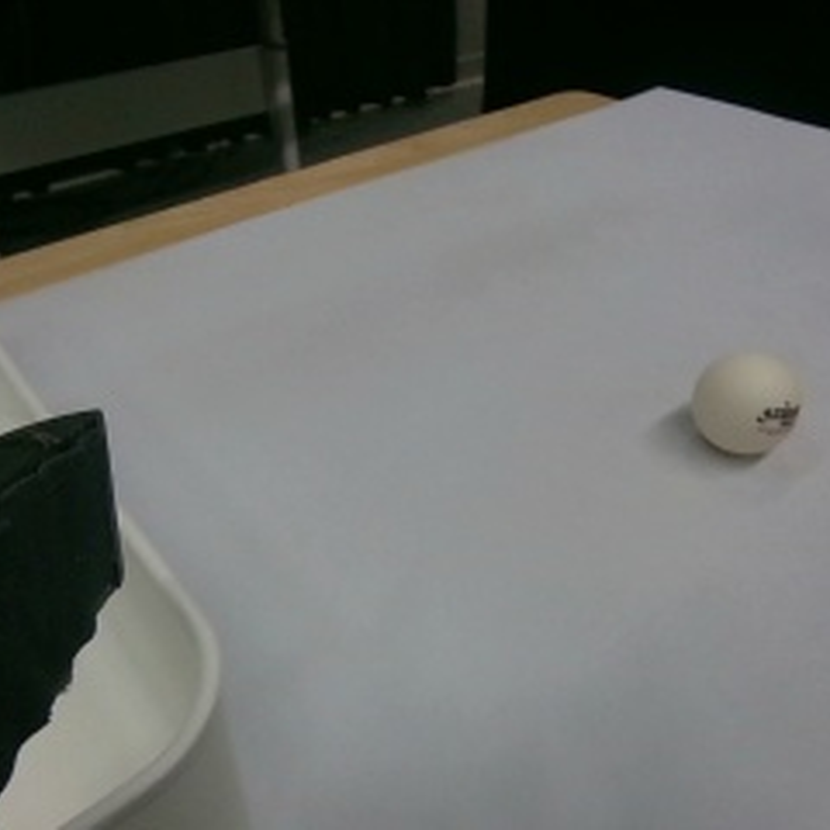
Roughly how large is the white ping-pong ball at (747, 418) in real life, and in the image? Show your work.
True span ≈ 3.8 cm
Edge pixels: (747, 354), (747, 454)
Apparent span = 454 − 354 = 100 px
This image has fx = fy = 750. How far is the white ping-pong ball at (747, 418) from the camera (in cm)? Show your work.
Depth = focal length × true span / apparent span = 750 × 3.8 / 100 = 28.5 cm
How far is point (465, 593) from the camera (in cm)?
25.1
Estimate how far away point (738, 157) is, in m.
0.553
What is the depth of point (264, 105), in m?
1.942
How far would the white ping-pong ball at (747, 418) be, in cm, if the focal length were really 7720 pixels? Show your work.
Depth = focal length × true span / apparent span = 7720 × 3.8 / 100 = 293.4 cm
